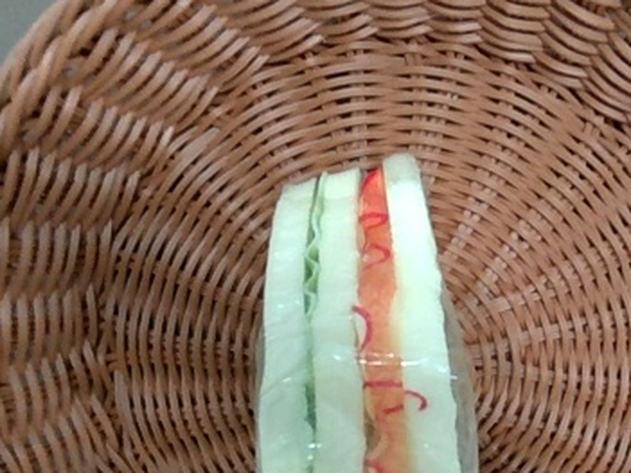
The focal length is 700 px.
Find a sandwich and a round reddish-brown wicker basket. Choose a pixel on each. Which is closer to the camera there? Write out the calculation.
Sandwich: at (364, 430), depth ≈ 16.8 cm
Round reddish-brown wicker basket: at (65, 249), depth ≈ 23.4 cm
Depths: 16.8 < 23.4
Answer: sandwich
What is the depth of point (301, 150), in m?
0.237
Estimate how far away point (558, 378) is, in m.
0.251
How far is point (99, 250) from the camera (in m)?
0.244
